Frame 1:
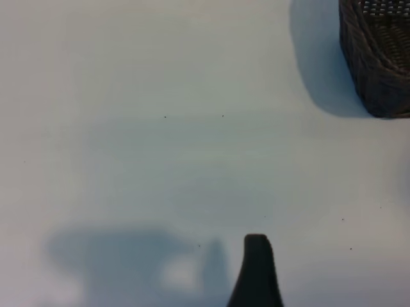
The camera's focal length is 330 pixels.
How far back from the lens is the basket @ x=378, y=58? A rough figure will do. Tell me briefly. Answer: I'd say 27 centimeters.
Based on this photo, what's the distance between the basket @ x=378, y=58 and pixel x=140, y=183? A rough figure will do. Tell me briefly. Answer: approx 22 centimeters
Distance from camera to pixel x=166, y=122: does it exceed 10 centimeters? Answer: yep
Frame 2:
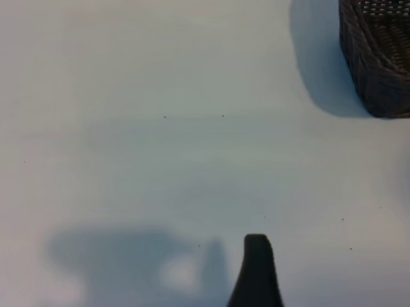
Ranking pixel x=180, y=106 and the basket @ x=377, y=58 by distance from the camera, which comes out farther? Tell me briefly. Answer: Probably pixel x=180, y=106.
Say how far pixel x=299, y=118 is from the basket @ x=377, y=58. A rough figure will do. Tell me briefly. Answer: Straight line: 8 centimeters.
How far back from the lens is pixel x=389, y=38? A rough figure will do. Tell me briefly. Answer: It's 35 centimeters away.
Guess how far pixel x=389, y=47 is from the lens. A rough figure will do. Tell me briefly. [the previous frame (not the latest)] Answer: Somewhere near 35 centimeters.
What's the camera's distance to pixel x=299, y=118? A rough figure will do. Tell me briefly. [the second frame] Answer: About 31 centimeters from the camera.
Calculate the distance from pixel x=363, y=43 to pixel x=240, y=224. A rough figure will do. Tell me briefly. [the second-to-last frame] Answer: 18 centimeters
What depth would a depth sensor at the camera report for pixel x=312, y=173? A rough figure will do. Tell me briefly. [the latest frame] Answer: Depth: 28 centimeters.
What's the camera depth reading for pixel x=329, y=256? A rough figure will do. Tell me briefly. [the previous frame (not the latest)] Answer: It's roughly 25 centimeters from the lens.
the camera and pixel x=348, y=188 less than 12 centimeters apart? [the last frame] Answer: nope
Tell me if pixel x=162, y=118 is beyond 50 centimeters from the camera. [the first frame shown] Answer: nope
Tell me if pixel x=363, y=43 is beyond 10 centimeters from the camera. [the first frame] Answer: yep
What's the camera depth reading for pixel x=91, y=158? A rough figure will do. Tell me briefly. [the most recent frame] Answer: Looks like 29 centimeters.
